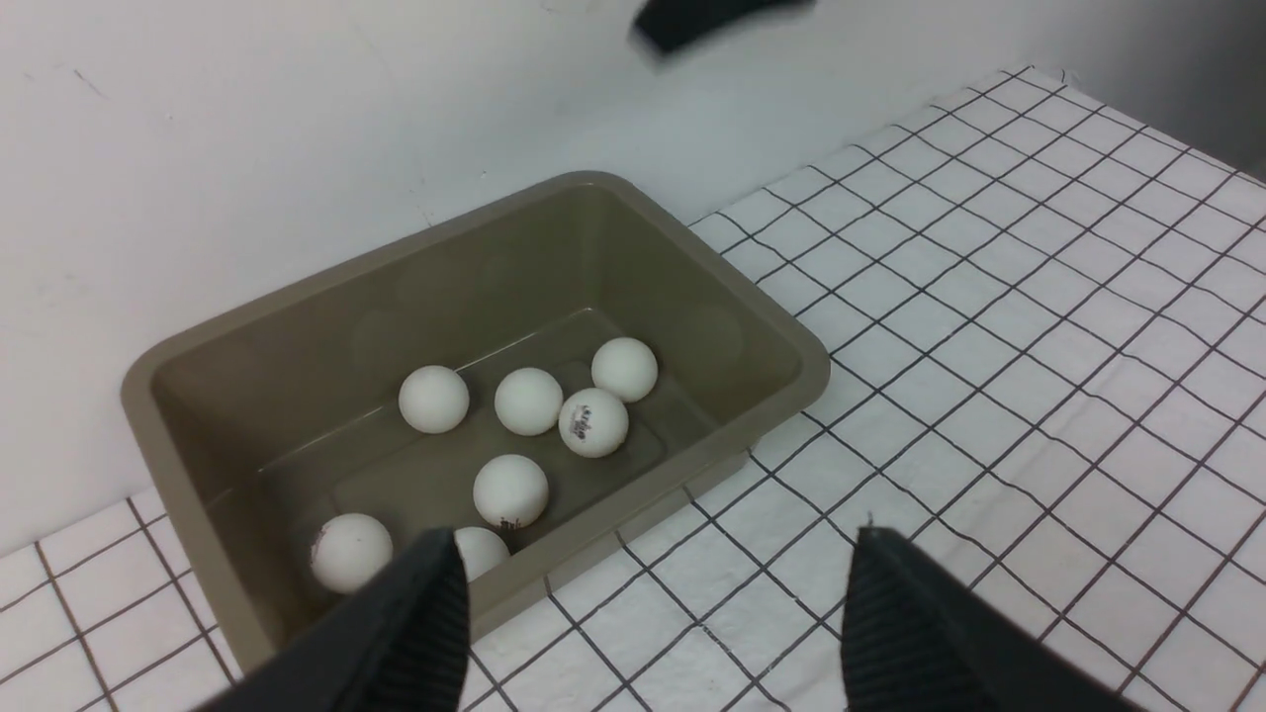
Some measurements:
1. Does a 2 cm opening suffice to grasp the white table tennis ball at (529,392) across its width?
Nope
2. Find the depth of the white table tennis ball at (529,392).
50.7 cm
